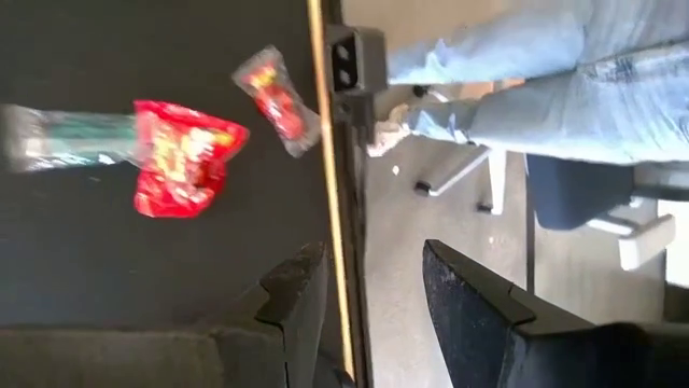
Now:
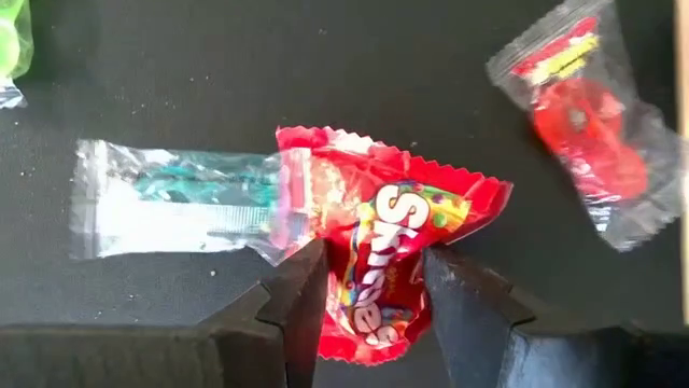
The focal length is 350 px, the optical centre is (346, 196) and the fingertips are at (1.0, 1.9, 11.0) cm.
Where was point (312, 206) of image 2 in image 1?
[156, 139]
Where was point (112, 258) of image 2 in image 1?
[35, 171]
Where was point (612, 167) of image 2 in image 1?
[289, 123]
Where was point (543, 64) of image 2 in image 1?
[256, 78]
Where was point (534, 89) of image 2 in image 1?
[253, 89]
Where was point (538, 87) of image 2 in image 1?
[255, 88]
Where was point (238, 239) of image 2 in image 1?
[118, 156]
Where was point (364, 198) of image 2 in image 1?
[183, 135]
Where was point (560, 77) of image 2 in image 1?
[263, 85]
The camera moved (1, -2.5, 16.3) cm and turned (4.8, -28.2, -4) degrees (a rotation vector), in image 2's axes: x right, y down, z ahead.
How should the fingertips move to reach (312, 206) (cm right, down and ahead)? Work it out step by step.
Same point in image 1: (156, 139)
Lens distortion: small
Without the rotation = (156, 139) rotated by (-4.8, 28.2, 4) degrees = (348, 168)
Parallax in y = 168 - 206 = -38 px
Pixels from centre = 168 - 196 = -28 px
Depth = (focal length * move down - pixels from centre * move ahead) / parallax = (350 * (-2.5) - (-28) * 16.3) / (-38) = (-875 - (-456.4)) / (-38) = -418.6 / (-38) = 11.0 cm
Right of the camera = (x - centre x) * depth / focal length = (312 - 346) * 11.0 / 350 = -1.1 cm
Down from the camera = (y - centre y) * depth / focal length = (206 - 196) * 11.0 / 350 = 0.3 cm
From the fingertips = (right, down, depth) - fingertips = (-1.1, 0.3, 11.0) - (1.0, 1.9, 11.0) = (-2.1, -1.6, 0.0) cm
Between the fingers? maybe
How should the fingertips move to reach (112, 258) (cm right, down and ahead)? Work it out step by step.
Same point in image 1: (35, 171)
Lens distortion: small
Without the rotation = (35, 171) rotated by (-4.8, 28.2, 4) degrees = (264, 192)
Parallax in x = 264 - 112 = 152 px
Pixels from centre = 264 - 346 = -82 px
Depth = (focal length * move right - pixels from centre * move ahead) / parallax = (350 * 1 - (-82) * 16.3) / 152 = (350 - (-1336.6)) / 152 = 1686.6 / 152 = 11.1 cm
Right of the camera = (x - centre x) * depth / focal length = (112 - 346) * 11.1 / 350 = -7.4 cm
Down from the camera = (y - centre y) * depth / focal length = (258 - 196) * 11.1 / 350 = 2.0 cm
From the fingertips = (right, down, depth) - fingertips = (-7.4, 2.0, 11.1) - (1.0, 1.9, 11.0) = (-8.4, 0.1, 0.1) cm
Between the fingers? no
